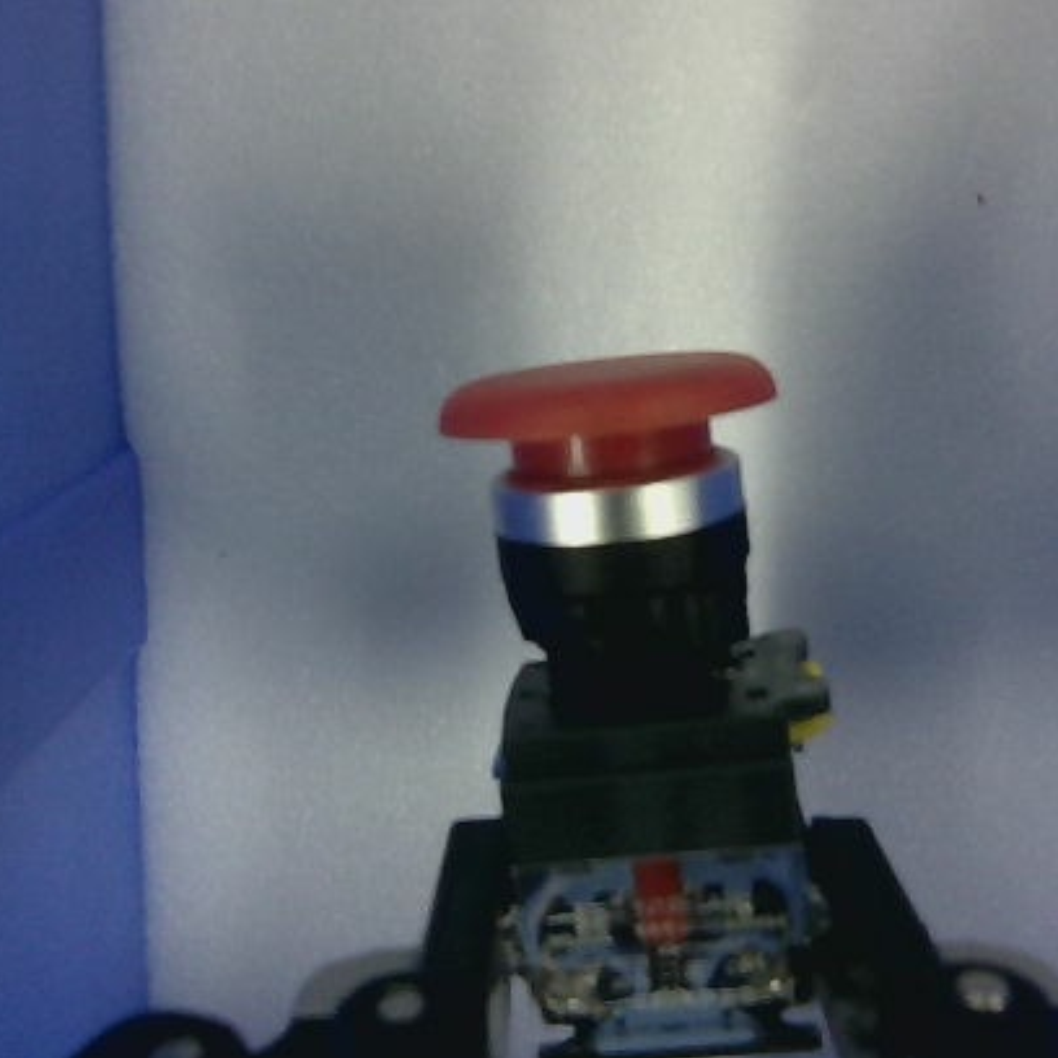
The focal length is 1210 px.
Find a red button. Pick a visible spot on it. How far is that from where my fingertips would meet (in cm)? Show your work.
Where the fingertips would meet: pixel (656, 888), depth: about 16.0 cm
Red button: pixel (600, 421), depth: about 13.6 cm
Ahead = object depth - fingertip depth = 13.6 - 16.0 = -2.4 cm
Right of the fingertips: about -0.8 cm
Down from the fingertips: about -6.1 cm
Distance = sqrt(ahead^2 + right^2 + down^2) = sqrt((-2.4)^2 + (-0.8)^2 + (-6.1)^2) = 6.6 cm
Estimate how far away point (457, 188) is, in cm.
18.6
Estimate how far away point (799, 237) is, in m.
0.189
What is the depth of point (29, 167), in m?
0.158
